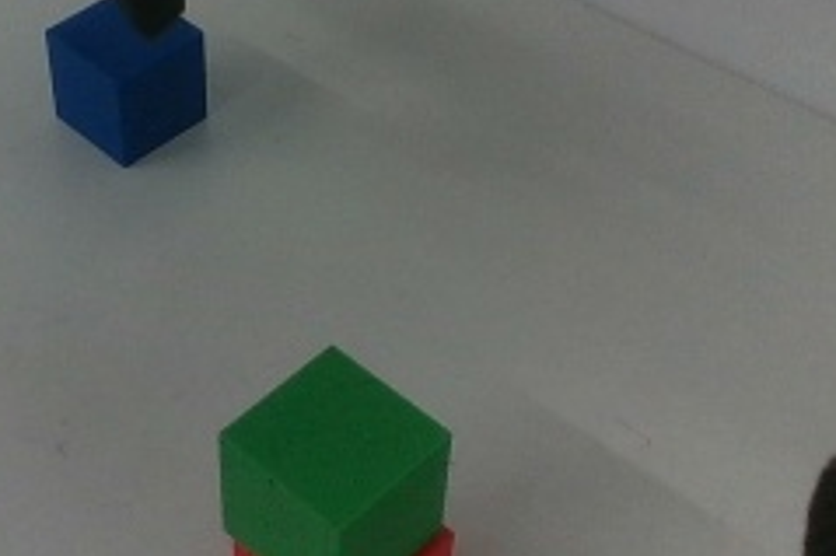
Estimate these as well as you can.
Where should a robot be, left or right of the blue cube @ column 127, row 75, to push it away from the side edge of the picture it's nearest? left
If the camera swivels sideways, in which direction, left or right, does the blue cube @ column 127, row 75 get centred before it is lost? left
